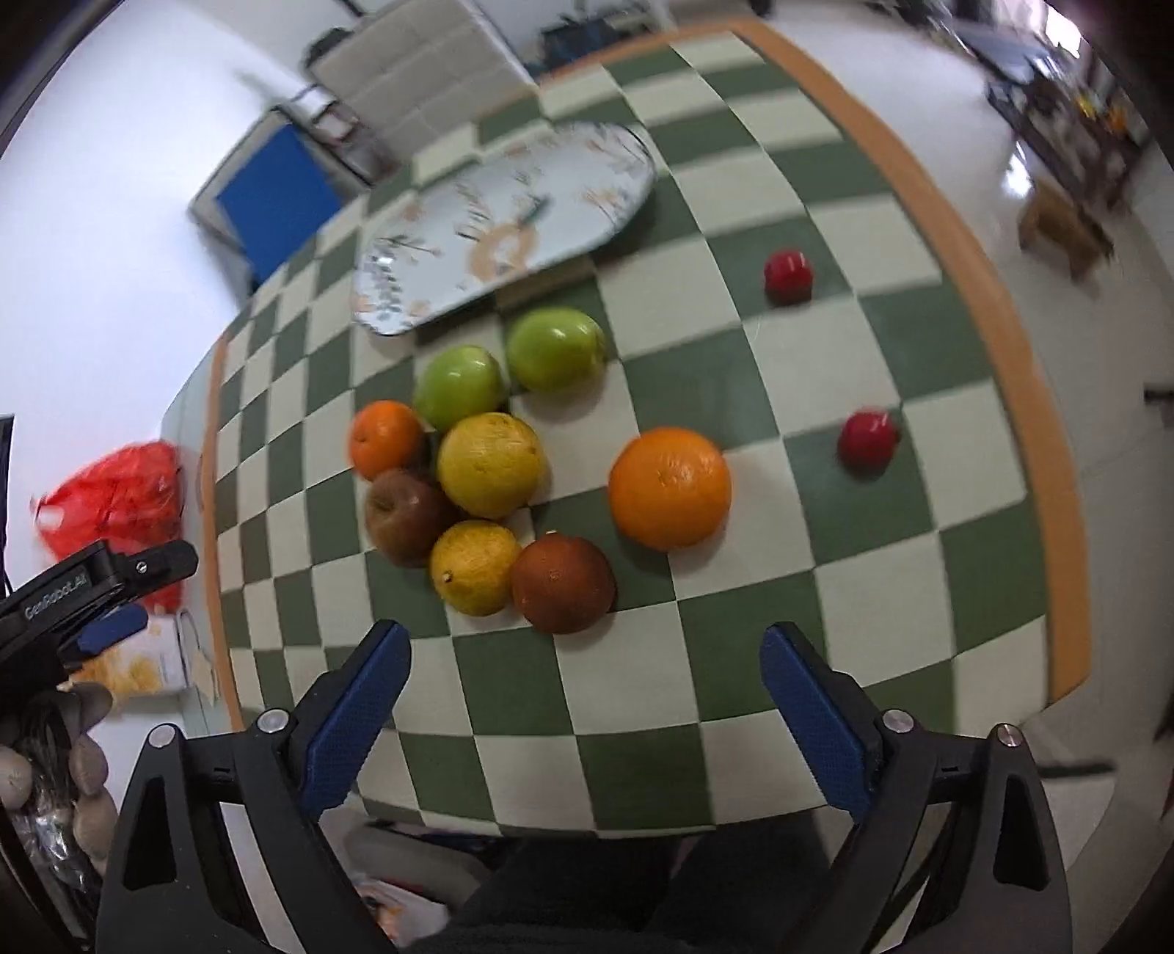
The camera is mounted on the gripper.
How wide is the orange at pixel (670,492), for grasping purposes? 6.0 cm, roughly.
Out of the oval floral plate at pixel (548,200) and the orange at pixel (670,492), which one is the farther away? I'd go with the oval floral plate.
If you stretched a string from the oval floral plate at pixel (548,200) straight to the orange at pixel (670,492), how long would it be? Around 25.2 cm, point to point.
